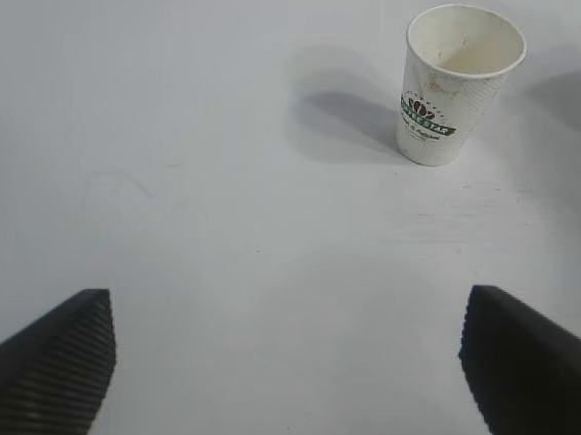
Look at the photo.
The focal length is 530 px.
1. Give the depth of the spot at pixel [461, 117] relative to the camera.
0.405 meters.
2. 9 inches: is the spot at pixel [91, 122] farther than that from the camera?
Yes.
